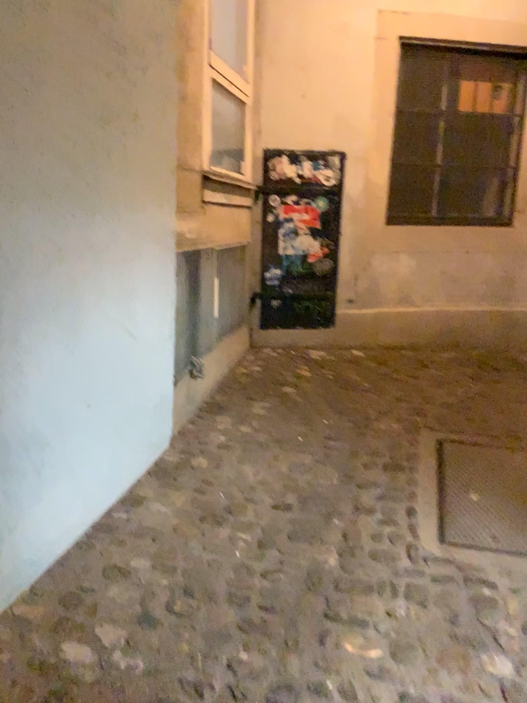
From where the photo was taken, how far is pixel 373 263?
14.1 feet

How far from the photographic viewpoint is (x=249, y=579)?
1920mm

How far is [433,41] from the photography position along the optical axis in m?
3.99

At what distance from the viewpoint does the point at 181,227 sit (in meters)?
2.62

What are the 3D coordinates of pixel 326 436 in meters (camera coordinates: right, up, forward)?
(0.33, -0.48, 3.00)

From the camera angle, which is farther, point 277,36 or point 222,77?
point 277,36

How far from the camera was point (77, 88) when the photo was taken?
5.78ft

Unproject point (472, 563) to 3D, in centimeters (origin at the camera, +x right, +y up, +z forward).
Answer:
(72, -76, 200)

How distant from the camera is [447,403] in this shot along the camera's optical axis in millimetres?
3473

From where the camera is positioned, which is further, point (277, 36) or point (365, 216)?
point (365, 216)

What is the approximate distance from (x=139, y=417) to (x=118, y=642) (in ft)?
3.03

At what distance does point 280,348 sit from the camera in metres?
4.24

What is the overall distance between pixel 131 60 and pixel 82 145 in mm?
444

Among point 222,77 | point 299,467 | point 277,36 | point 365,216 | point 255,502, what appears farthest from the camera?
point 365,216

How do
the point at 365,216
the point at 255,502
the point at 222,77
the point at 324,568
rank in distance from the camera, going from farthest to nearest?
the point at 365,216
the point at 222,77
the point at 255,502
the point at 324,568

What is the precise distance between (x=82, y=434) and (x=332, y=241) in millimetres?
2704

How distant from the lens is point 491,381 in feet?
12.8

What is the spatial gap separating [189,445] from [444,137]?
10.0 ft

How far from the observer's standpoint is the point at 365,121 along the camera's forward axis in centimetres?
404

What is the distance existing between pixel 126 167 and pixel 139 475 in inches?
48.2

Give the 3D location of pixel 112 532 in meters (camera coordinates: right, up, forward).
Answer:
(-0.54, -0.68, 2.10)

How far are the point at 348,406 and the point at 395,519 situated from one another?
1.18 m

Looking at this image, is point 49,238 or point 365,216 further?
point 365,216
